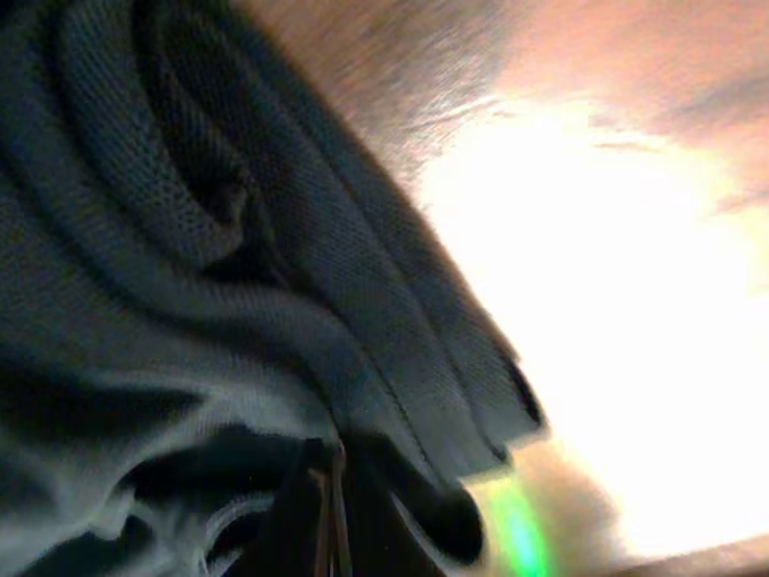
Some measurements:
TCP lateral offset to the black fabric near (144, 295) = left: 30 mm
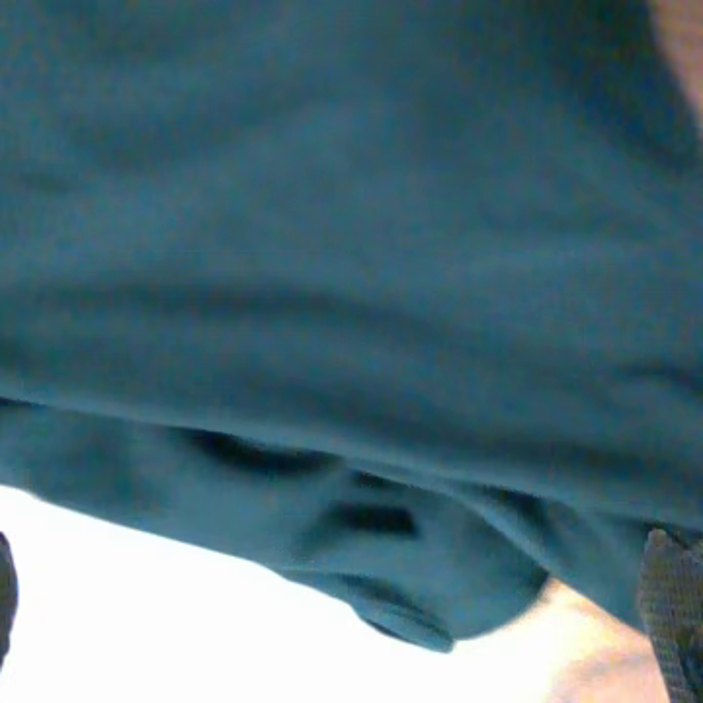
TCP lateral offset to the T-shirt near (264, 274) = left: 26 mm
